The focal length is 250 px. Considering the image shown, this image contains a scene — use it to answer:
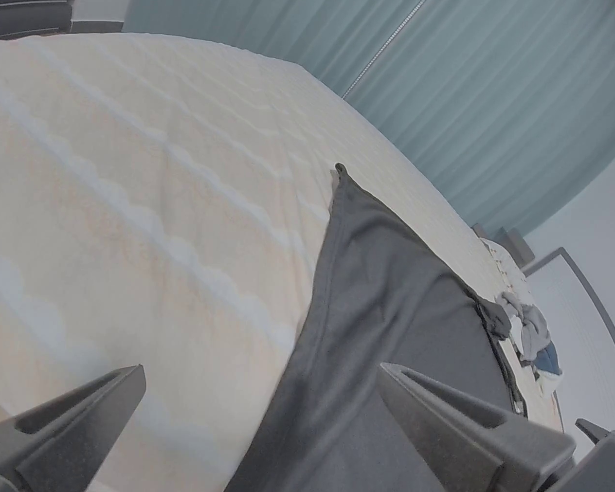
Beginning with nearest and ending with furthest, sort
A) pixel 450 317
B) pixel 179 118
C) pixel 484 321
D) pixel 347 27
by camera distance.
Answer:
pixel 179 118
pixel 450 317
pixel 484 321
pixel 347 27

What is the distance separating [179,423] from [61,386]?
0.05 meters

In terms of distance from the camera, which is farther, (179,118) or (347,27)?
(347,27)

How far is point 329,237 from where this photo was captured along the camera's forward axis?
0.25m

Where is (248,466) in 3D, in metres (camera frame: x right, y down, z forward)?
(-0.023, 0.104, 0.093)

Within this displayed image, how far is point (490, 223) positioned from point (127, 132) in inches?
85.50

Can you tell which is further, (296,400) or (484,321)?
(484,321)

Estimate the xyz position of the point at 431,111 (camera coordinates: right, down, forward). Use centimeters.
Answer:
(76.3, -78.5, 135.9)

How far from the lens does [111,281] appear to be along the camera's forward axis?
97mm

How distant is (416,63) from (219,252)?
1631 millimetres

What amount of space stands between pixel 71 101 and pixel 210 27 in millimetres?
1701

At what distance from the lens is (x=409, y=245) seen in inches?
14.71

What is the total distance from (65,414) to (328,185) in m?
0.33

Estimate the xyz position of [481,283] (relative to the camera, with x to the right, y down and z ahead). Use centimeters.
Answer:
(51.3, 10.7, 68.1)

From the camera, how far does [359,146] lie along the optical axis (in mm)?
611

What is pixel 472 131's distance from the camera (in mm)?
1379

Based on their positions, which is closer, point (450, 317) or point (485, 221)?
point (450, 317)

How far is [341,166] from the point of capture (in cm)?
37.4

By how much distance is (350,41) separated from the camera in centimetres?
119.5

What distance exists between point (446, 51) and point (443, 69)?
0.11 m

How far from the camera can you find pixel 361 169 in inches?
18.81

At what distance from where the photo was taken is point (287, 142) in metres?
0.33

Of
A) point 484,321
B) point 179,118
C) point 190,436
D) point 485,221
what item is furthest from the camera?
point 485,221
